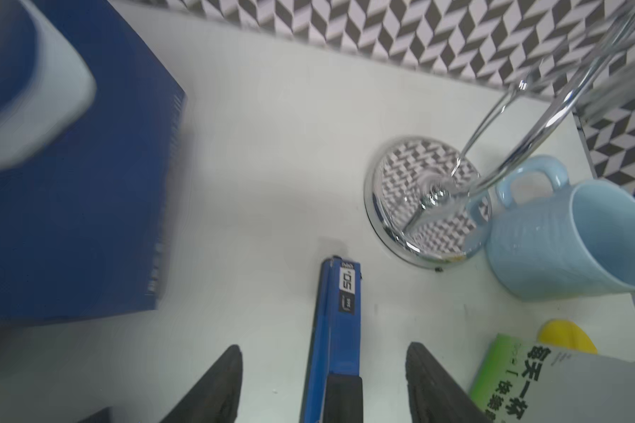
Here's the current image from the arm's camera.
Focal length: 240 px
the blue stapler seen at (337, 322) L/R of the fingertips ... right
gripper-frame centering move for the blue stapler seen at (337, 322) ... right by 2cm and down by 6cm
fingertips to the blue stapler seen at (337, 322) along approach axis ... 7cm
